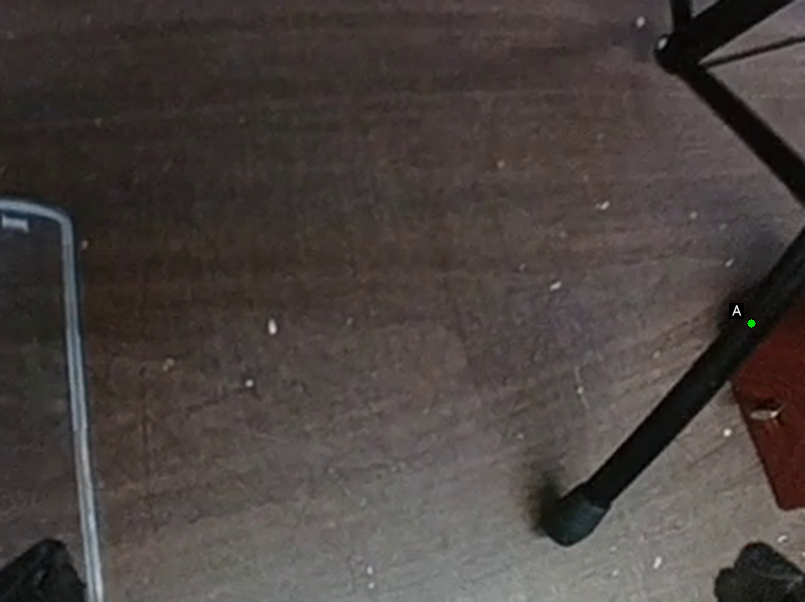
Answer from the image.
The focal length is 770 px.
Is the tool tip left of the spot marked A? Yes.
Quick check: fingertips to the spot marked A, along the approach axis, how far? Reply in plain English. 13.2 cm forward.
